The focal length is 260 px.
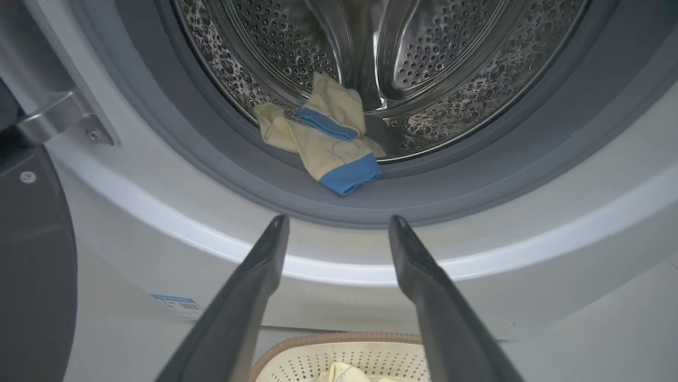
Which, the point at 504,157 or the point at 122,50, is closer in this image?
the point at 122,50

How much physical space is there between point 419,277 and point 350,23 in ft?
1.50

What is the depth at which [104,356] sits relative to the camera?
412 millimetres

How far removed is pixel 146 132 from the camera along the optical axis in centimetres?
17.1

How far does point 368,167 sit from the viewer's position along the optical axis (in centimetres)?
24.7

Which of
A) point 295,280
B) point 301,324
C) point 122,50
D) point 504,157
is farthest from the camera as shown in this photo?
point 301,324

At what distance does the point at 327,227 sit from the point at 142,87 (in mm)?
172

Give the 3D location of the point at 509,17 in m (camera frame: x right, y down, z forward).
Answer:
(0.262, -0.255, 0.391)

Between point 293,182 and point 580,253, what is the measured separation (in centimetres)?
26.2

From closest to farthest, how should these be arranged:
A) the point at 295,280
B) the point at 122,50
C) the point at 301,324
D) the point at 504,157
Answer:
the point at 122,50, the point at 504,157, the point at 295,280, the point at 301,324

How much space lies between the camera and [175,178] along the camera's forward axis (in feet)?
0.64

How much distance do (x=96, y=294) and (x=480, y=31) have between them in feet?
2.70

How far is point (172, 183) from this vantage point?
19.9 cm

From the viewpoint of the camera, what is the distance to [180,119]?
170 millimetres

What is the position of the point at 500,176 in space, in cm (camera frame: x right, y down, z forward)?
(12.3, -0.5, 19.7)

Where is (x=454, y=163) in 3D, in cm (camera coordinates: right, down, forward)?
(10.2, -1.7, 23.1)

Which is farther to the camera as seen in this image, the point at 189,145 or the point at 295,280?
the point at 295,280

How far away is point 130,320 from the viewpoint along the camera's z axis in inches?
17.61

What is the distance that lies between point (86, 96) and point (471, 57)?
1.618 ft

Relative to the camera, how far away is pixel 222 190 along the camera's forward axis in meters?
0.20

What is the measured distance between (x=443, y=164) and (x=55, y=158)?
11.57 inches

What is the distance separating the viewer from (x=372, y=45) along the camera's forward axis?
451mm

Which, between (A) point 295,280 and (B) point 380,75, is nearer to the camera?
(A) point 295,280
